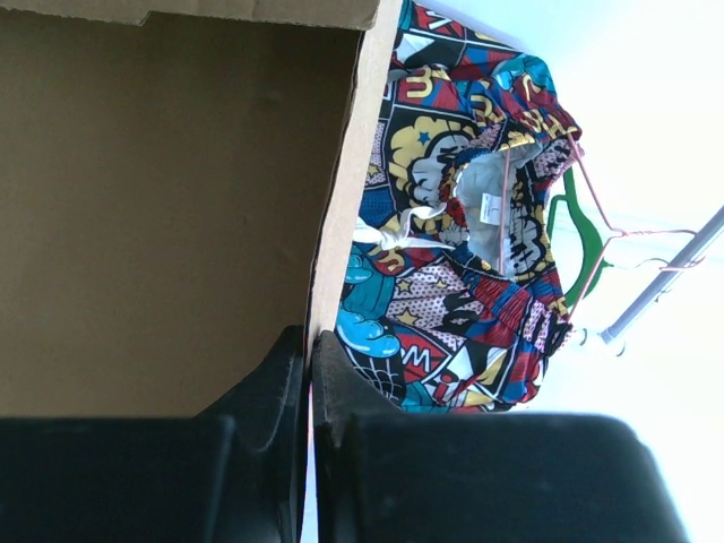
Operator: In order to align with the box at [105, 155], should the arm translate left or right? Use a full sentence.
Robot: To reach the box, the hand has to go left.
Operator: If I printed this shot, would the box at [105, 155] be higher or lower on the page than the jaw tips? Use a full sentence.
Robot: The box at [105, 155] is higher in the shot.
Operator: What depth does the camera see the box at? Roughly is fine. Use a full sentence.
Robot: From where the picture was taken, the box is about 18 cm away.
